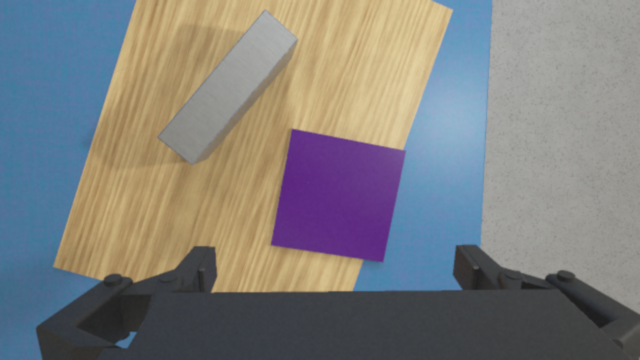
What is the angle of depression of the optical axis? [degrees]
80
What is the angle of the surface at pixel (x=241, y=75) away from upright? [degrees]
90
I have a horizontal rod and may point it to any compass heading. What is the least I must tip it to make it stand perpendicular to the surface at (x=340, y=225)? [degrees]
90
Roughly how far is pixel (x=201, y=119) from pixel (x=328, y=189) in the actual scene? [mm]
120
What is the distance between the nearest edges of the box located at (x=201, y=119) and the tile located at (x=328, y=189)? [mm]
34
